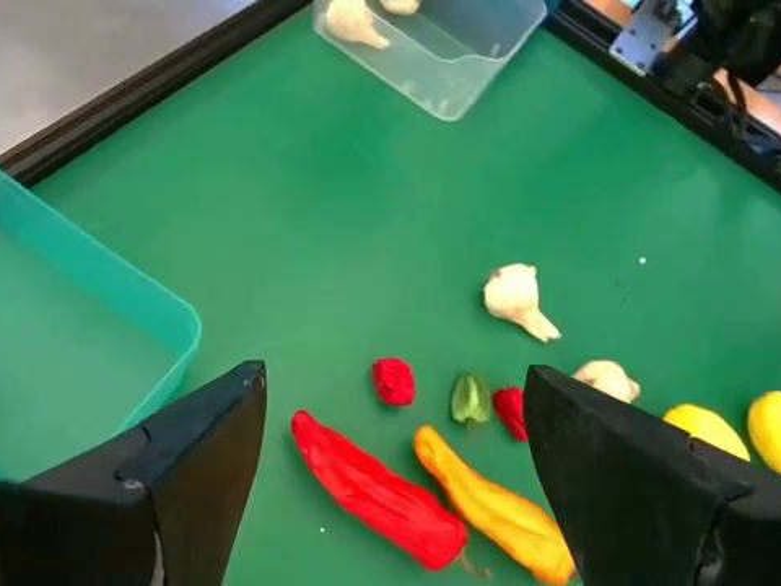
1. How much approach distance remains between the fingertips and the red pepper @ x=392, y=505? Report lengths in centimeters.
14.8
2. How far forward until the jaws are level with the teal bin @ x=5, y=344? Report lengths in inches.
7.3
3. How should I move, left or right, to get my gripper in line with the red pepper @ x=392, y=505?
right
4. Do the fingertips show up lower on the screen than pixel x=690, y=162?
yes
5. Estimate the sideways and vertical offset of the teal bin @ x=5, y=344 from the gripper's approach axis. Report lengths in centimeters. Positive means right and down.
-20.8, 7.6
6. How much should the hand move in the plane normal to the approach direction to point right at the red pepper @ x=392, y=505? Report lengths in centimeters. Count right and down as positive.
2.1, 16.0
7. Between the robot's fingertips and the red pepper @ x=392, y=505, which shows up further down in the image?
the red pepper @ x=392, y=505
